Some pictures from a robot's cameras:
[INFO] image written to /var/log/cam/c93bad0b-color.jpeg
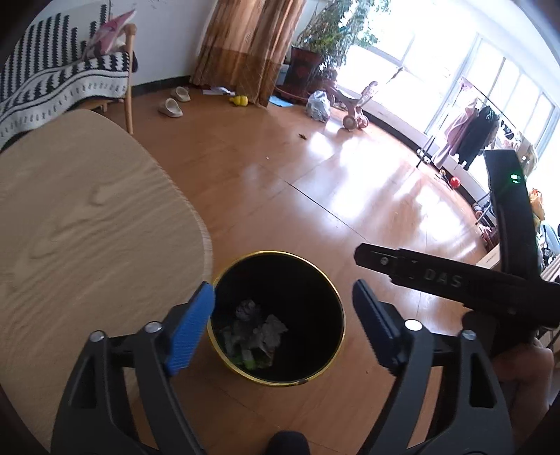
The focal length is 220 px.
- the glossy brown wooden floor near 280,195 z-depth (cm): 90.5
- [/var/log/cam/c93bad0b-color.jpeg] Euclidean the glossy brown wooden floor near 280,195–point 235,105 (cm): 105.7
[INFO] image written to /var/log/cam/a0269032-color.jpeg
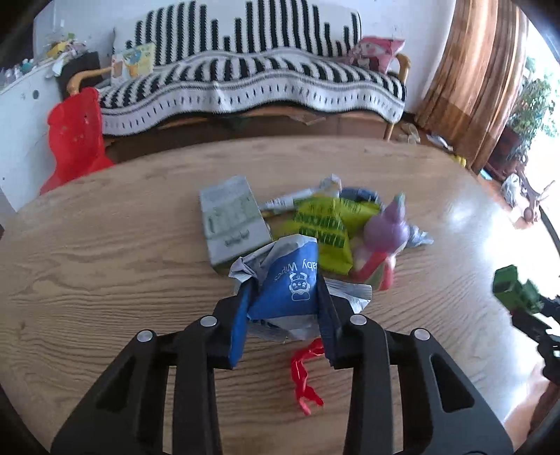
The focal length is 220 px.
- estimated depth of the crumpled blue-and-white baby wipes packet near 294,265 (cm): 11.3
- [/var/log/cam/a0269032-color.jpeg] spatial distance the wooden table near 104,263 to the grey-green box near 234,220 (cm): 15.9
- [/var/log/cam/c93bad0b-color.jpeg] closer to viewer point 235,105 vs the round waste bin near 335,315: round waste bin near 335,315
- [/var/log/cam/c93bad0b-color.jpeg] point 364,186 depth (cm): 121.3
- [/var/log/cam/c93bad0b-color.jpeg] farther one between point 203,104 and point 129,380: point 203,104
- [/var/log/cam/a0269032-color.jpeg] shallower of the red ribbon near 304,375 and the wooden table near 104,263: red ribbon
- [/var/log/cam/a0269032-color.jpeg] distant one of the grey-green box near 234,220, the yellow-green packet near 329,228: grey-green box
